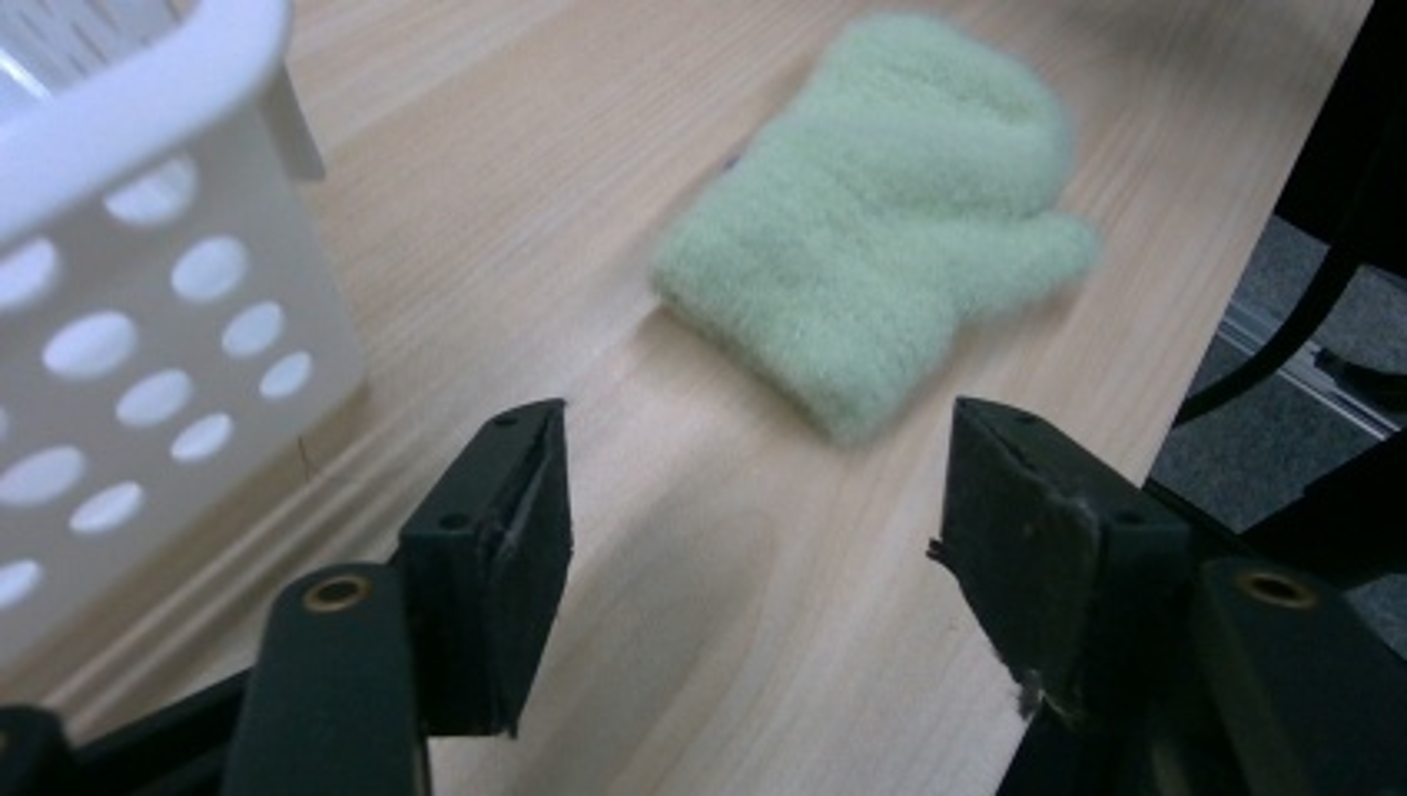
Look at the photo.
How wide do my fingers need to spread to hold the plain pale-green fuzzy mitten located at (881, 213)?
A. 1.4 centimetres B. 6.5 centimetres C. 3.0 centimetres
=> B
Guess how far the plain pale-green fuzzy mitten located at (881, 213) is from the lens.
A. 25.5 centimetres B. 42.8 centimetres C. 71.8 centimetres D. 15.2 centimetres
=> D
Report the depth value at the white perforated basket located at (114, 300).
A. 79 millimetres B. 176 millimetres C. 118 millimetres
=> A
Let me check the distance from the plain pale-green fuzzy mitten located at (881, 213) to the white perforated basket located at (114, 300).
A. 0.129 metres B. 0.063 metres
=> A
